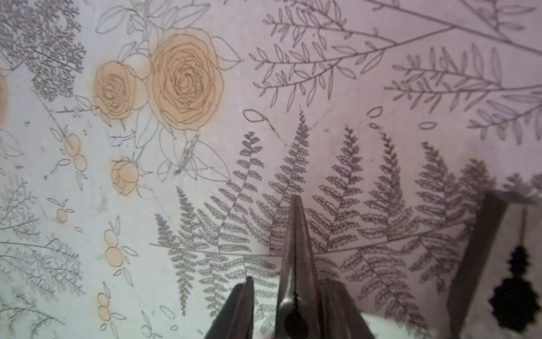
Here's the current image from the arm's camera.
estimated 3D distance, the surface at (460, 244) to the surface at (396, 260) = 2 centimetres.
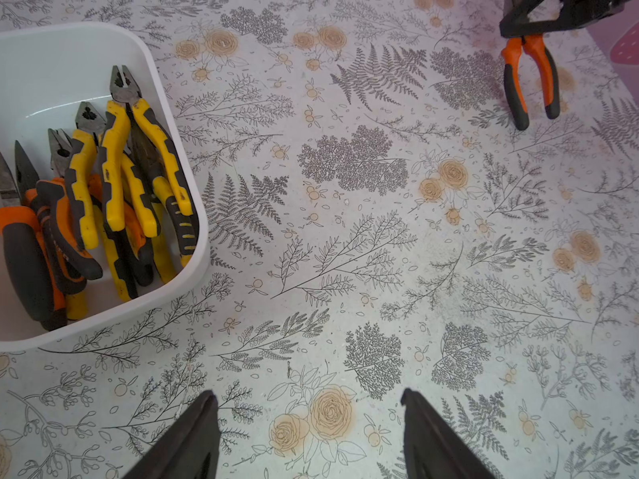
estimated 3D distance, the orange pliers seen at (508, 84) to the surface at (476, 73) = 5 centimetres.
